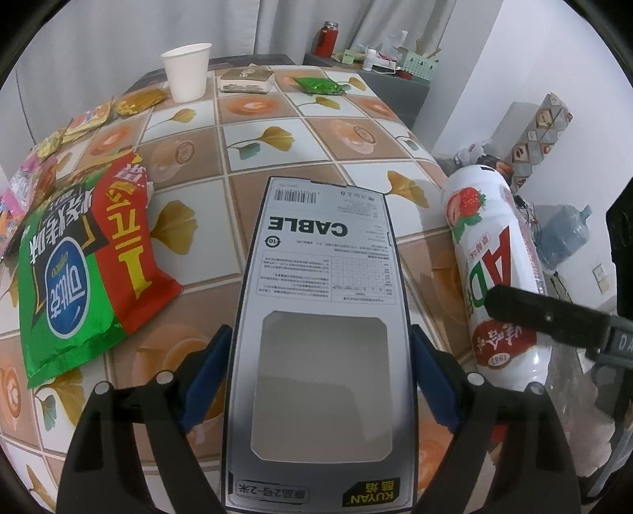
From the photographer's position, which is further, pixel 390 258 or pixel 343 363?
pixel 390 258

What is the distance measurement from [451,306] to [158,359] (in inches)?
7.23

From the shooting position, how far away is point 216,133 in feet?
0.682

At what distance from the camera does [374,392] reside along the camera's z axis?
8.5 cm

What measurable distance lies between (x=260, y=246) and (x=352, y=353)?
0.067 m

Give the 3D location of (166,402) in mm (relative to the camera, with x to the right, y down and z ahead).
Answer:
(-51, 46, 62)

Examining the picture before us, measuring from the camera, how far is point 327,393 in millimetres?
84

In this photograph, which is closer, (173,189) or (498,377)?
(498,377)

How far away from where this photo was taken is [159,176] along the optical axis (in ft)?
0.543

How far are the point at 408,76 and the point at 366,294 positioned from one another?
3.867 feet

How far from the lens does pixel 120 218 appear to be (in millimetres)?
93

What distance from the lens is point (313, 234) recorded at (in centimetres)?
12.5

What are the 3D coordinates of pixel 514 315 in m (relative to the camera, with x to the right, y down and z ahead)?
(0.101, 0.025, 0.092)

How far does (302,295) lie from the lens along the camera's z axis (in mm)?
105

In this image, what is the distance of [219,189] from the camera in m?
0.167

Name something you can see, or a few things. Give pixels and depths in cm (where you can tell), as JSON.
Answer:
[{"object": "snack bag", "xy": [83, 269]}, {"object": "grey cable box", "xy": [321, 316]}, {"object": "tiled counter", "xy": [277, 119], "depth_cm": 23.8}]

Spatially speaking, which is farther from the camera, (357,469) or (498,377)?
(498,377)

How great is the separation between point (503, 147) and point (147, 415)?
6.105 ft
